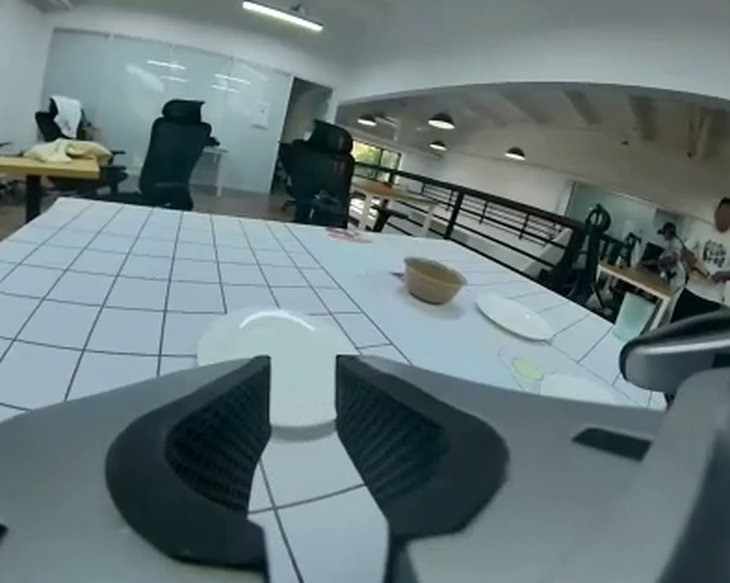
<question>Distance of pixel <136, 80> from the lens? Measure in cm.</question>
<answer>approximately 265.3 centimeters</answer>
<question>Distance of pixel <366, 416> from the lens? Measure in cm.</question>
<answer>approximately 9.5 centimeters</answer>
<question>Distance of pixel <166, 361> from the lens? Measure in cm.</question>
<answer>approximately 21.1 centimeters</answer>
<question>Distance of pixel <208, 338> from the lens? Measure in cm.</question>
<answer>approximately 24.4 centimeters</answer>
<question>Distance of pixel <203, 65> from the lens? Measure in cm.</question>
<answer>approximately 310.5 centimeters</answer>
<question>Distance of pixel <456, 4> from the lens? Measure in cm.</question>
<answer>approximately 237.5 centimeters</answer>
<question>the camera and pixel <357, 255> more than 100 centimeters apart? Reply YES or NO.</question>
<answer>NO</answer>
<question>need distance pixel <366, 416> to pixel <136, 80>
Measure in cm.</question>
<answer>approximately 546.0 centimeters</answer>
